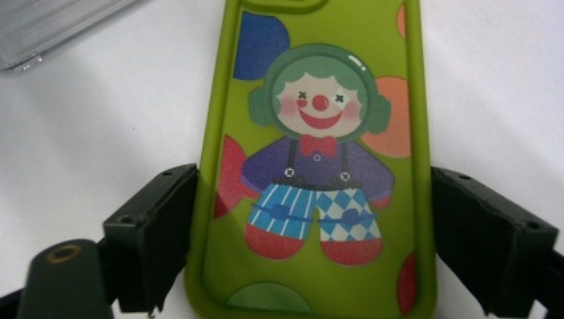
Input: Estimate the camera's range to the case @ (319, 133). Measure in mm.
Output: 88
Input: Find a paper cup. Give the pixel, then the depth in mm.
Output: not visible
